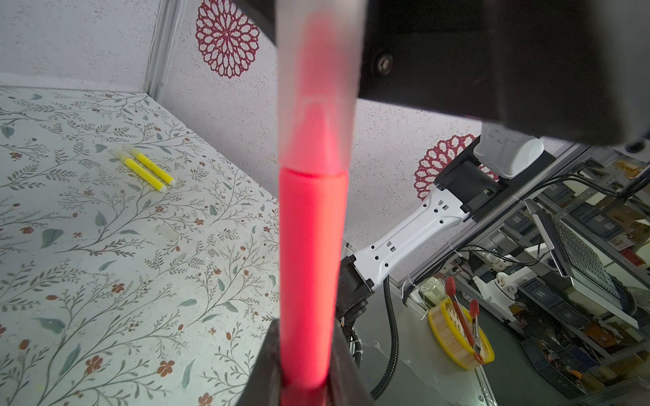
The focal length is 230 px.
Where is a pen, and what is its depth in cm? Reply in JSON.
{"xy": [116, 153], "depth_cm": 48.7}
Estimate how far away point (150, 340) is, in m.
0.30
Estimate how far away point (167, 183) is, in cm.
49.9
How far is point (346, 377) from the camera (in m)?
0.06
